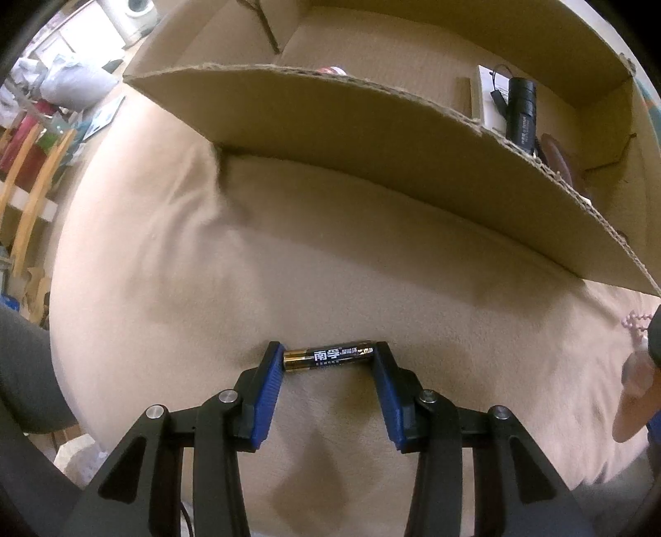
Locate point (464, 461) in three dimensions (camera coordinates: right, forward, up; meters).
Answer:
(0.083, 0.109, -0.109)

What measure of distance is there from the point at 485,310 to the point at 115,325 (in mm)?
232

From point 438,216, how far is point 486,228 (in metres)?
0.033

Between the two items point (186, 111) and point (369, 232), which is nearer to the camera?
point (186, 111)

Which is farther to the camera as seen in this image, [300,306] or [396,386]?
[300,306]

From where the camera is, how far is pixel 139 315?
4.95 inches

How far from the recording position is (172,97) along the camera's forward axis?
0.066m

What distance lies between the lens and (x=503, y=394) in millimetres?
116

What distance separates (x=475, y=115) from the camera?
0.127 meters

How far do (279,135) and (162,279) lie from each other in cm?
10.5

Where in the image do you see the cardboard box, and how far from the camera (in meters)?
(372, 123), 0.065 meters

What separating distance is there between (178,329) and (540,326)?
0.733 feet

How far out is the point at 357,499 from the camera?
0.355 ft

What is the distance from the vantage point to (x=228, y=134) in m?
0.109

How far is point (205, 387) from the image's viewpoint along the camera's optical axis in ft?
0.392

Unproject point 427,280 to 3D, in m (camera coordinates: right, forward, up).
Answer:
(0.052, 0.127, 0.000)

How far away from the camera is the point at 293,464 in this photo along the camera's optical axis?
0.370 feet

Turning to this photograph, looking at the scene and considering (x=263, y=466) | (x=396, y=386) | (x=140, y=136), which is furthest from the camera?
(x=140, y=136)
